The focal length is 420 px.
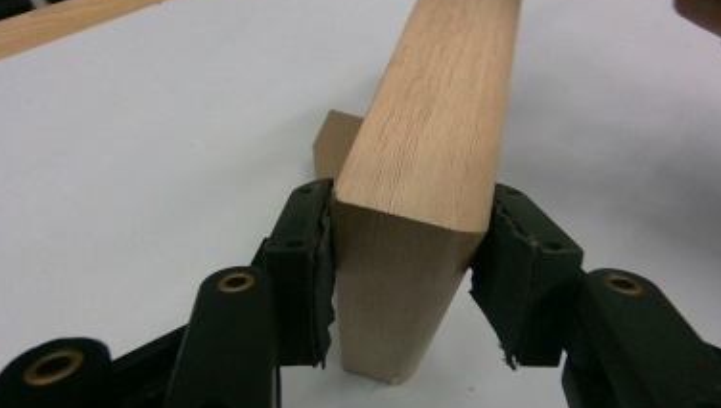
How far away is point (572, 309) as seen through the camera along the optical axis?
7.1 cm

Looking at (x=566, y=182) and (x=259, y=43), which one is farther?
(x=259, y=43)

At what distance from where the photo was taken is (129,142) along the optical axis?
24.9 cm

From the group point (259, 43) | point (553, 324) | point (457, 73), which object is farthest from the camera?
point (259, 43)

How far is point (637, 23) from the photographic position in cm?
32.9

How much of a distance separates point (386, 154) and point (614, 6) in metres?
0.367

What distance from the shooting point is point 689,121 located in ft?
0.864

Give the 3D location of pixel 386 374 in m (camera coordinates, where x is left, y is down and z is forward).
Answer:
(-0.010, 0.066, 0.160)

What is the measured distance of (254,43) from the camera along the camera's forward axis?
1.012 feet

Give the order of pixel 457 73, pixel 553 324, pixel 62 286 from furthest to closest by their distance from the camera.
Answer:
pixel 62 286
pixel 457 73
pixel 553 324

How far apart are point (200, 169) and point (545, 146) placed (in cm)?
20.3

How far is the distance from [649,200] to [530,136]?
0.239 ft

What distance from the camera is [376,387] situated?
17.0cm

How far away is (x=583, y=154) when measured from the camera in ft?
0.805

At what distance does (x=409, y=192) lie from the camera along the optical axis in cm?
7.8

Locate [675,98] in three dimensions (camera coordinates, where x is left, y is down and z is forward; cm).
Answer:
(-21.4, -7.1, 27.6)

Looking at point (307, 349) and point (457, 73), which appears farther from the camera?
point (457, 73)

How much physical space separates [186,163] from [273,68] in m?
0.096

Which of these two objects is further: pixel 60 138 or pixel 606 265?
pixel 60 138

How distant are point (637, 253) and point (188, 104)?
272 mm

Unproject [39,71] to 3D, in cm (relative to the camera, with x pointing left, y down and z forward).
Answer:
(22.1, -9.1, 28.7)

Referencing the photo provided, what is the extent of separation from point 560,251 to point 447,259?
0.83 inches

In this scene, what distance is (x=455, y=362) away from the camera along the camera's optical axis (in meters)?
0.175
